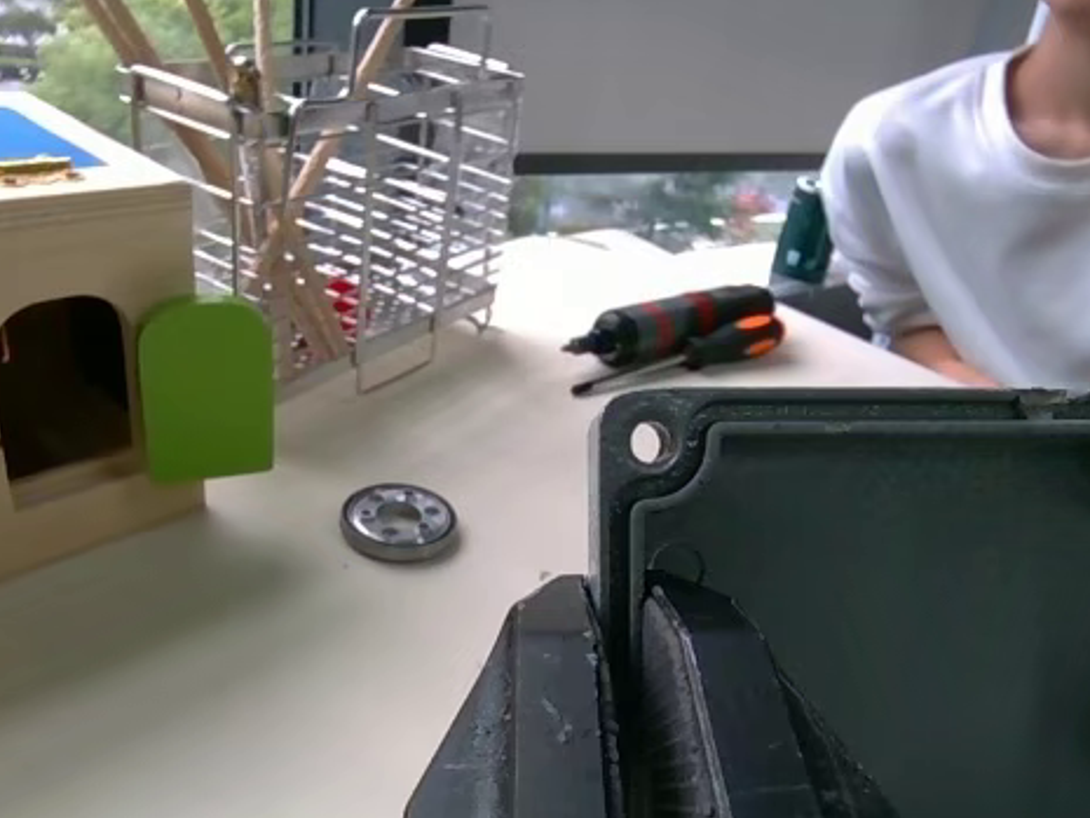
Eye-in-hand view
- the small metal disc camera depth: 385 millimeters.
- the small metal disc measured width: 48 millimeters.
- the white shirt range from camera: 743 millimeters.
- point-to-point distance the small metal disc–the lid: 295 millimeters.
